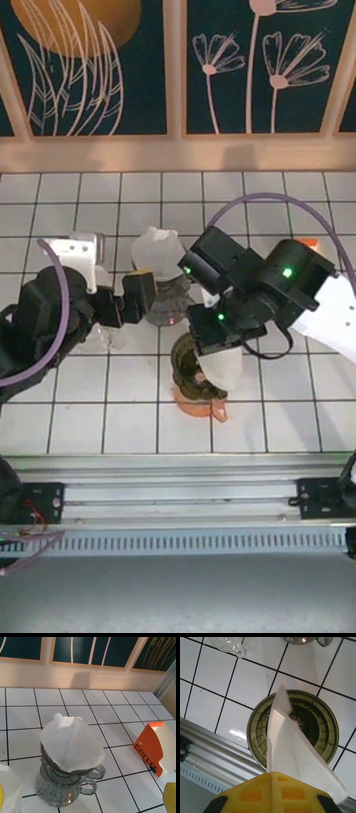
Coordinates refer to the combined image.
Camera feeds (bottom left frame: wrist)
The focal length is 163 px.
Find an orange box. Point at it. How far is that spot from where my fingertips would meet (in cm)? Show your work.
Where the fingertips would meet: at (83, 790), depth ~ 9.4 cm
Orange box: at (149, 750), depth ~ 48.2 cm
Ahead = object depth - fingertip depth = 48.2 - 9.4 = 38.8 cm
Right of the fingertips ~ 20.3 cm
Down from the fingertips ~ 2.5 cm
Distance = sqrt(ahead**2 + right**2 + down**2) = sqrt(38.8**2 + 20.3**2 + 2.5**2) = 43.9 cm
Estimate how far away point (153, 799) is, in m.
0.444
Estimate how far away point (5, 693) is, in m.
0.561
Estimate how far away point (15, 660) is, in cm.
52.2
